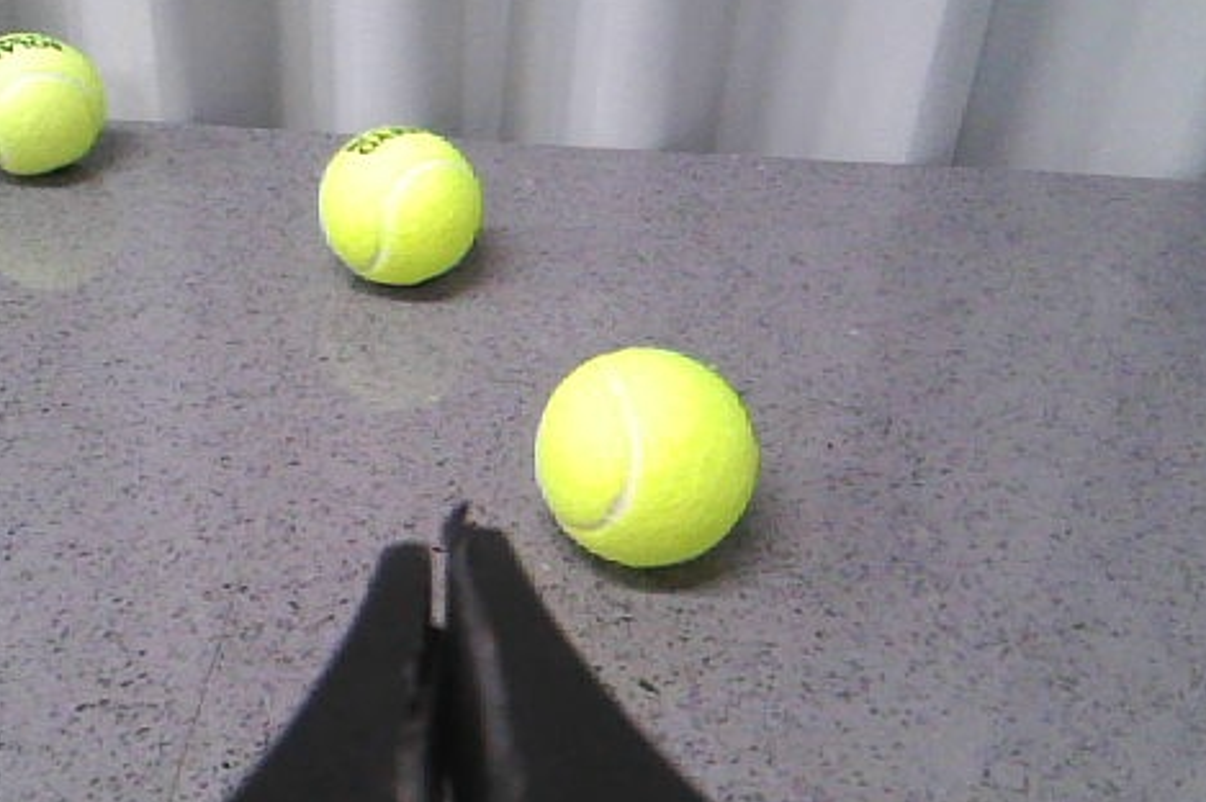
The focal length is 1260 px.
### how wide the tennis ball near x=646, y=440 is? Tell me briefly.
The true width of the tennis ball near x=646, y=440 is 0.065 metres.

